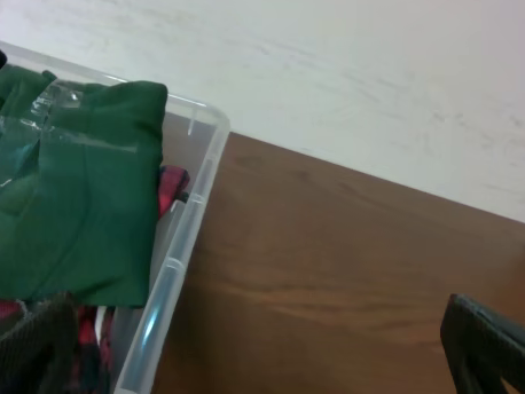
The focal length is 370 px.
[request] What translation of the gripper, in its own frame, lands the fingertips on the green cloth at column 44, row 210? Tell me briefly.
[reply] I'd say 8.3cm left, 0.3cm up and 5.4cm forward.
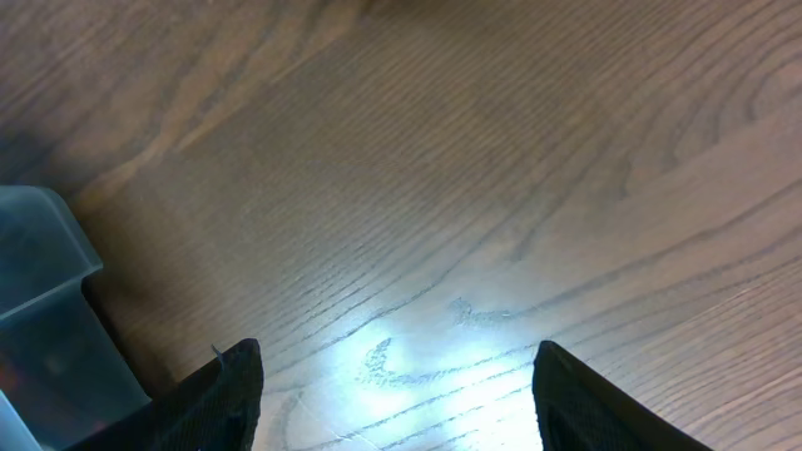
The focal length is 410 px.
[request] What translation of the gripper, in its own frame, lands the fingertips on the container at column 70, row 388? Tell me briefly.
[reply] I'd say 19.7cm left, 12.0cm down and 10.6cm forward.
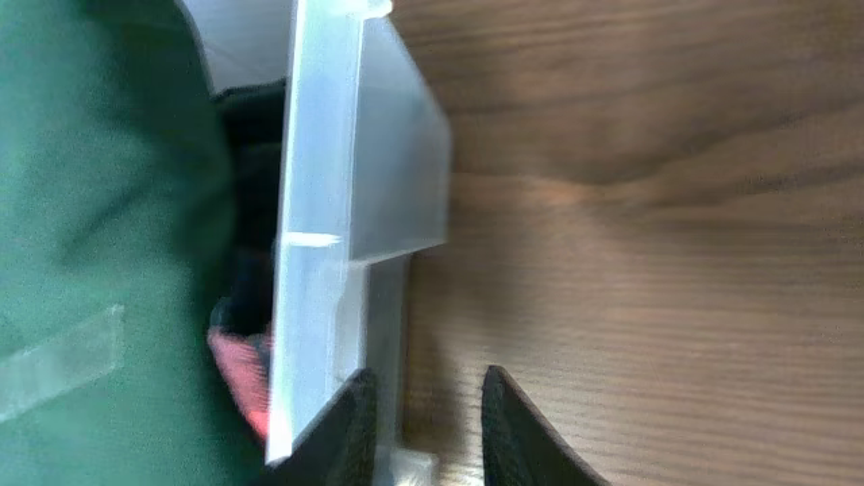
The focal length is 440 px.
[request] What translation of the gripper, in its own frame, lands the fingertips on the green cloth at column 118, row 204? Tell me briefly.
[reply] I'd say 6.5cm left, 4.0cm up and 1.4cm forward.
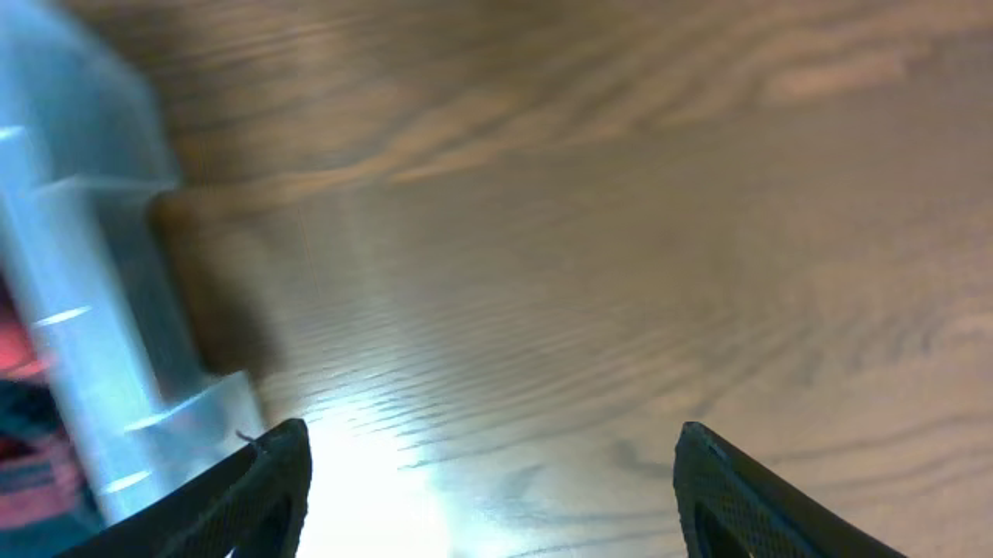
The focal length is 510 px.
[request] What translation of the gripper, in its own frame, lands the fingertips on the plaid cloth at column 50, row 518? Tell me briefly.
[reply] I'd say 15.6cm left, 8.0cm down and 5.2cm forward.
